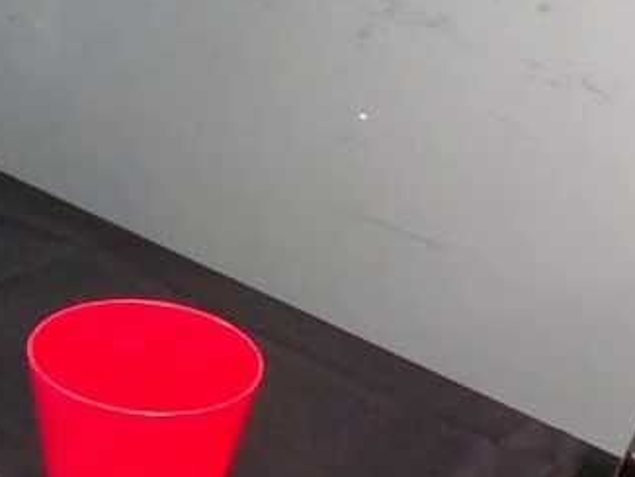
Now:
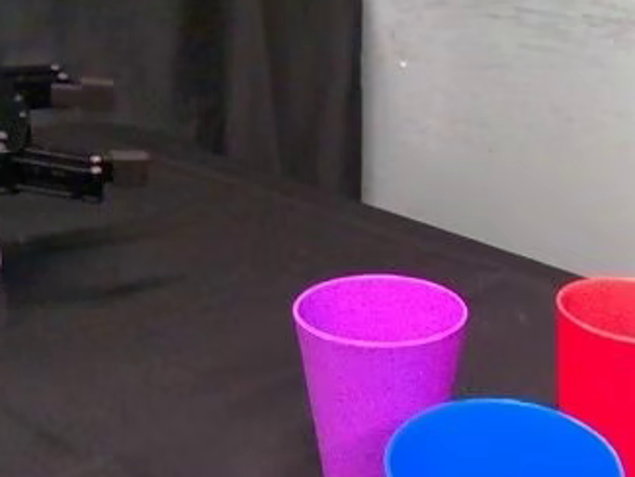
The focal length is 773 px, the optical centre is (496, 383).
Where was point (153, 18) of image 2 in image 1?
out of view
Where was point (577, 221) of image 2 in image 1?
[223, 176]
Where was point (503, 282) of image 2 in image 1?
[71, 257]
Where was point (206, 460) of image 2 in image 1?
out of view
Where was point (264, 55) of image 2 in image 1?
out of view
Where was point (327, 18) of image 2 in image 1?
out of view
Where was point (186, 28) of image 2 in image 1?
out of view
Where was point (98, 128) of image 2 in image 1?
out of view
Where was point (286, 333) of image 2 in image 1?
out of view
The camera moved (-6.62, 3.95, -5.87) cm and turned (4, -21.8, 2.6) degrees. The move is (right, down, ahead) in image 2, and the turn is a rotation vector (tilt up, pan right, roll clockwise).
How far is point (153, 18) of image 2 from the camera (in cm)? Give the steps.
In image 1: out of view, so can't triangulate
Estimated depth ≈ 83.0 cm
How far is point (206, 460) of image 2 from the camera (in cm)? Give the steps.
In image 1: out of view, so can't triangulate
Estimated depth ≈ 33.0 cm
